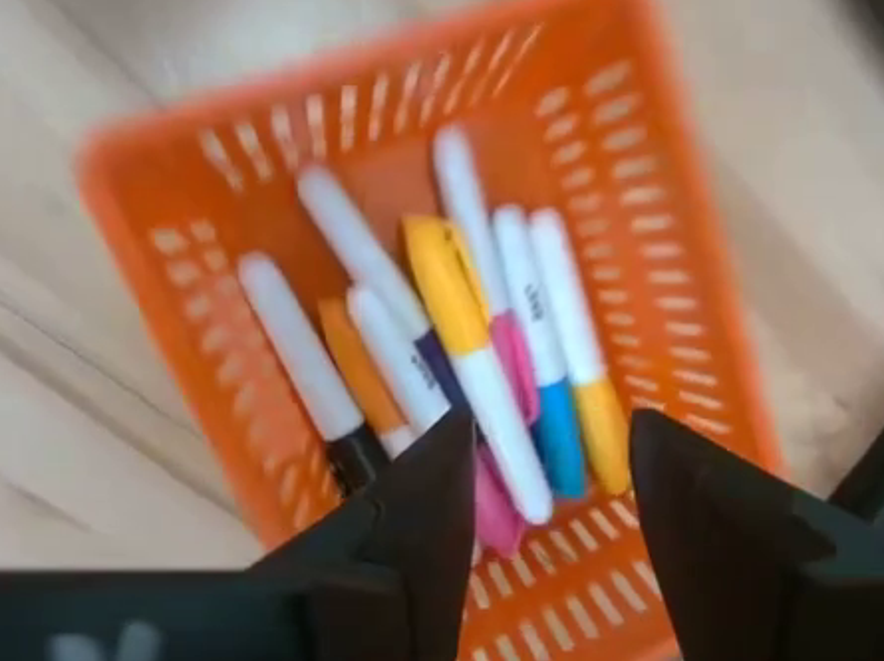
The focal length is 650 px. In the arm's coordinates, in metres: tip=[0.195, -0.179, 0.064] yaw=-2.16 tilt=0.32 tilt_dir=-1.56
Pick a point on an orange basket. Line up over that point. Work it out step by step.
Orange basket: at (539, 68)
Where the gripper would land: (466, 347)
Offset right in the picture ≈ 0.017 m
Offset up in the picture ≈ 0.070 m
Picture right, in the arm's axes = (cos(yaw), sin(yaw)) = (cos(-2.16), sin(-2.16)) = (-0.556, -0.831)
Picture up, in the arm's axes = (-sin(yaw), cos(yaw)) = (0.831, -0.556)
Move = offset right * picture right + offset up * picture up = 0.017 * (-0.556, -0.831) + 0.070 * (0.831, -0.556) = (0.049, -0.053) m
New position = tip + move = (0.195, -0.179) + (0.049, -0.053) = (0.244, -0.232) m
Length of the move = sqrt(0.049^2 + (-0.053)^2) = 0.072 m
Lined up already (within 0.02 m)? 0.072 >= 0.02, so no
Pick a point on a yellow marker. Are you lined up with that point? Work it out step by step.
Yellow marker: at (350, 354)
Where the gripper would land: (466, 347)
Offset right in the picture ≈ -0.029 m
Offset up in the picture ≈ -0.001 m
Picture right, in the arm's axes = (cos(yaw), sin(yaw)) = (cos(-2.16), sin(-2.16)) = (-0.556, -0.831)
Picture up, in the arm's axes = (-sin(yaw), cos(yaw)) = (0.831, -0.556)
Move = offset right * picture right + offset up * picture up = -0.029 * (-0.556, -0.831) + (-0.001) * (0.831, -0.556) = (0.015, 0.025) m
New position = tip + move = (0.195, -0.179) + (0.015, 0.025) = (0.210, -0.154) m
Length of the move = sqrt(0.015^2 + 0.025^2) = 0.029 m
Lined up (within 0.02 m)? 0.029 >= 0.02, so no
